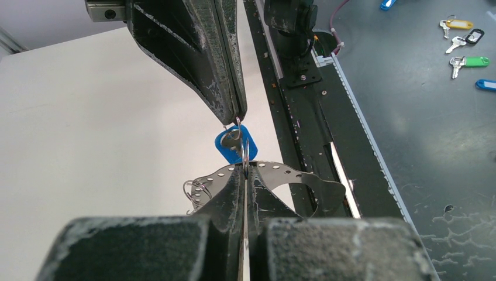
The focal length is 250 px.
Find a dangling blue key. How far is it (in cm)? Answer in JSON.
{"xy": [228, 141], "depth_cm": 14.5}
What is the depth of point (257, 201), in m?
0.09
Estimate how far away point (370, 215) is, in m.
0.38
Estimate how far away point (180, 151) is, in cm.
48.7
